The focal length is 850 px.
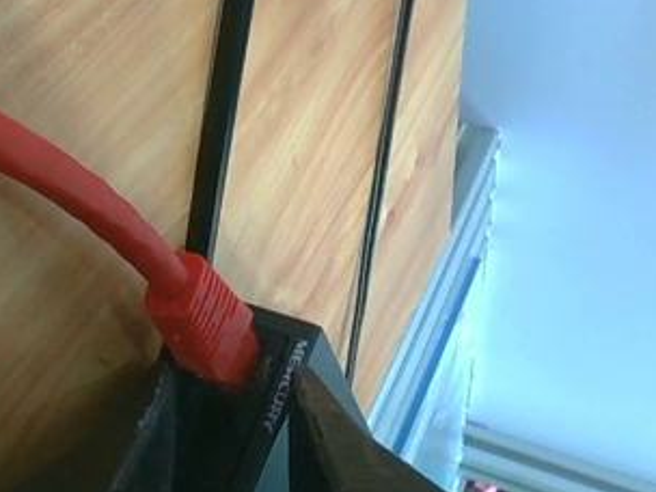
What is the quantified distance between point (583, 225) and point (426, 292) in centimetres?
13.1

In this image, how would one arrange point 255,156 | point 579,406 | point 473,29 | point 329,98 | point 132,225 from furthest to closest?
point 579,406 > point 473,29 > point 329,98 > point 255,156 > point 132,225

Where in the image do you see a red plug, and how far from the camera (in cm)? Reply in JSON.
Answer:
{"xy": [203, 318], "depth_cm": 13.1}

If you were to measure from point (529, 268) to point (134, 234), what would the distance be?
1.374 ft

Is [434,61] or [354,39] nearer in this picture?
[354,39]

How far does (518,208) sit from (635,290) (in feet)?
0.27

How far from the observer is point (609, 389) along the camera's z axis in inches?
22.12

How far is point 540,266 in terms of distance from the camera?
50.1 centimetres

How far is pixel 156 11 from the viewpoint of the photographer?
0.409ft

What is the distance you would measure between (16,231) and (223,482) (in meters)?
0.06

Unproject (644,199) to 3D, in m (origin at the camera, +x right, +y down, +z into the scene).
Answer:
(0.156, -0.023, 0.437)

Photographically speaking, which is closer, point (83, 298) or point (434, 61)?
point (83, 298)

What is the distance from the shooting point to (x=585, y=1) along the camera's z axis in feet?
1.20

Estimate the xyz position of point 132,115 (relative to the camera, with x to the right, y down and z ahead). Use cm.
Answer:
(-3.0, -2.0, 12.5)

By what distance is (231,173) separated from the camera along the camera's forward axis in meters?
0.16

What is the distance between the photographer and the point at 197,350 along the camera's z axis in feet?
0.44

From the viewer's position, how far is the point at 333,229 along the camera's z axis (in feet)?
0.76

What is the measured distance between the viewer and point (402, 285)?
331 millimetres
